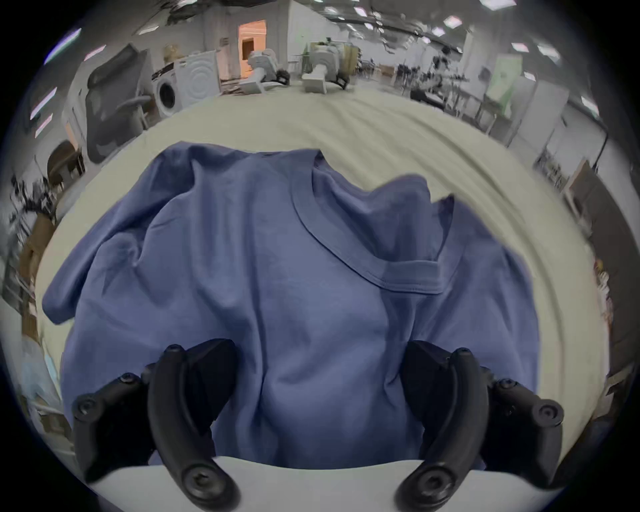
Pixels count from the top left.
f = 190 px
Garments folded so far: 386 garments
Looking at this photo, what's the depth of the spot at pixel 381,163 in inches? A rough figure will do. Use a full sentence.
The z-distance from the camera to the spot at pixel 381,163 is 8 inches.
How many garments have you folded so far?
I have folded 386 garments so far.
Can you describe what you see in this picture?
A blue shirt lies on a pale cloth-covered surface in front of black gripper fingers, with a large, cluttered indoor workspace behind it.
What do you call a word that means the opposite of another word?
An antonym
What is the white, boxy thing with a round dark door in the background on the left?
A front-loading washing machine
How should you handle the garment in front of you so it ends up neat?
Grip gently and smooth out wrinkles
